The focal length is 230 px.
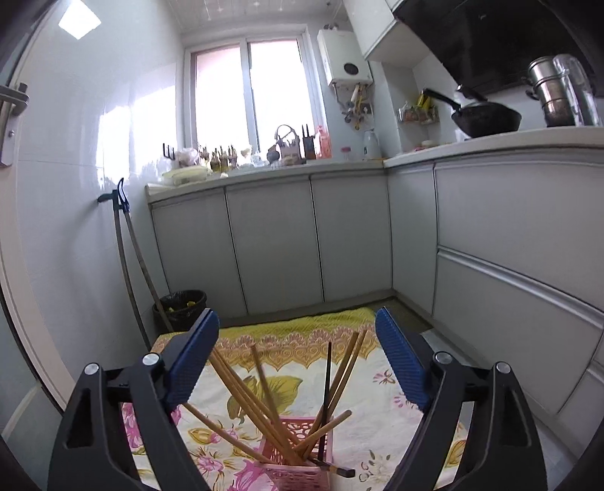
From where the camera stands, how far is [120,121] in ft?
2.212

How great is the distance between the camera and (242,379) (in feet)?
1.341

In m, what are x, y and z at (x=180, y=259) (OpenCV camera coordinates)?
(-0.579, 0.049, 1.050)

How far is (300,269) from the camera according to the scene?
1145 millimetres

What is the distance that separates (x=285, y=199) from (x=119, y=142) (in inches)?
32.25

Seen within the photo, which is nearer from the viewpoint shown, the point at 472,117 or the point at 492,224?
the point at 492,224

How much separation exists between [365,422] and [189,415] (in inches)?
11.92

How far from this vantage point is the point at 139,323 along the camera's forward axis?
25.61 inches

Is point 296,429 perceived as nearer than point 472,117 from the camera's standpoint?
Yes

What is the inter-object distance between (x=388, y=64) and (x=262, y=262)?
63.55 inches

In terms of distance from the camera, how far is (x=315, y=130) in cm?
160.8

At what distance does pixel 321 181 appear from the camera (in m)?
1.068

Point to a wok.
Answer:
(485, 119)

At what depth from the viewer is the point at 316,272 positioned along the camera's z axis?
1160 mm

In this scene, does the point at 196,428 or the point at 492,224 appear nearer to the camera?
the point at 196,428

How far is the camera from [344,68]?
1.292 meters

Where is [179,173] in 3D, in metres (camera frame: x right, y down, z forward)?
(-0.670, -0.428, 1.144)

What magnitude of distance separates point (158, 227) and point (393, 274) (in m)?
1.265

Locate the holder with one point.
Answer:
(298,474)

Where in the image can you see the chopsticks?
[270, 400]
